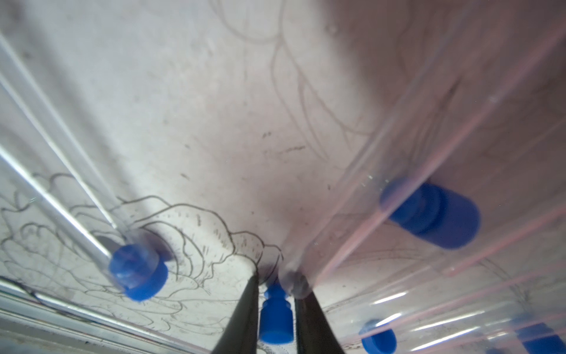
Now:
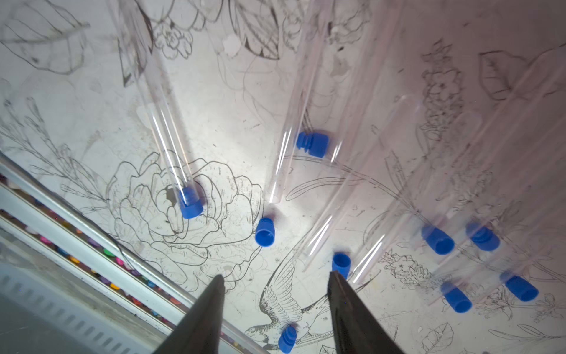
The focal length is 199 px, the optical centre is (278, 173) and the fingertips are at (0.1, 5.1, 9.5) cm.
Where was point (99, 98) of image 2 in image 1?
out of view
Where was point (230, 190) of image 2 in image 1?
[221, 248]
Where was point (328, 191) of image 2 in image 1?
[401, 266]
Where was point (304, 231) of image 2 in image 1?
[338, 300]
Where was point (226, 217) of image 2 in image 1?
[211, 277]
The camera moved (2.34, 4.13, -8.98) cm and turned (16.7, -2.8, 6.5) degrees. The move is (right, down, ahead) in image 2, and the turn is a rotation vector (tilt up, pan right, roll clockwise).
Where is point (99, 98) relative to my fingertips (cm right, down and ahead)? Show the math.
Match in image 1: out of view, so can't triangulate
Depth ≈ 13.8 cm
Right of the camera ≈ -12.4 cm
Down from the camera ≈ -4.9 cm
From the fingertips = (right, down, depth) − fingertips = (-12.4, -4.9, 13.8) − (0.1, 5.1, 9.5) = (-12.5, -10.0, 4.3) cm
Between the fingers? no
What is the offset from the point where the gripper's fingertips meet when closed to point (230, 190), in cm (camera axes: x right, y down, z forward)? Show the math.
Match in image 1: (221, 248)
Lens distortion: small
With the camera's turn undone = (221, 248) rotated by (-16.7, 2.8, -6.5) degrees = (236, 330)
Parallax in y = 330 − 190 = 140 px
Pixels from centre = 330 − 173 = 157 px
Depth = (focal length × move down − pixels from centre × move ahead) ÷ parallax = (199 × 4.13 − 157 × (-8.98)) ÷ 140 = (821.87 − (-1409.86)) ÷ 140 = 2231.73 ÷ 140 = 15.9 cm
Right of the camera ≈ -3.8 cm
Down from the camera ≈ 1.2 cm
From the fingertips = (right, down, depth) − fingertips = (-3.8, 1.2, 15.9) − (0.1, 5.1, 9.5) = (-3.9, -3.9, 6.4) cm
Between the fingers? no
